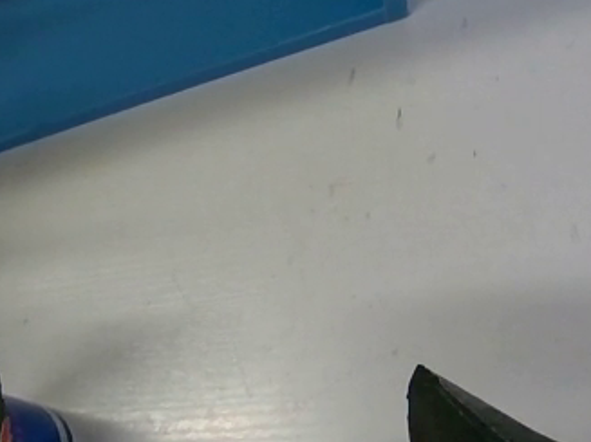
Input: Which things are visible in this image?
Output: White surface, blue straight-edged object, dark blue rounded object, black gripper part
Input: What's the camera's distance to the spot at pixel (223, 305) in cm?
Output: ~35.4 cm.
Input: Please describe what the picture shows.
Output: The picture shows a mostly empty, scuffed white surface with a blue straight-edged object at the upper left, part of a dark blue rounded object at the lower left, and a black gripper part at the lower right.
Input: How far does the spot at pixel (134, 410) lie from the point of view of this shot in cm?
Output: ~34.2 cm.
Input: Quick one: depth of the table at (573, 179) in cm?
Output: ~34.5 cm.
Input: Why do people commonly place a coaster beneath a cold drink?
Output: A coaster catches condensation and protects the surface beneath from moisture marks.
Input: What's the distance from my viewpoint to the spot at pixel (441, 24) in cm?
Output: ~39.2 cm.
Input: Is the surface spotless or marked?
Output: Marked with small scuffs
